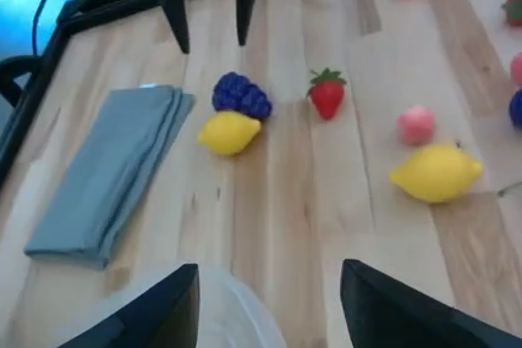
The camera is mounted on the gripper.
* **forward end effector travel left to the grey-blue cloth seen at (131, 138):** 36.2cm
* **Image-frame vertical shift to point the jaws at the red strawberry seen at (327, 92):** Up
* **hand lateral shift for the red strawberry seen at (327, 92):** 8.1cm right
* **the yellow fruit seen at (440, 170) side relative to gripper (left/right):** Right
* **fingertip plane to the yellow fruit seen at (440, 170):** 18.5cm
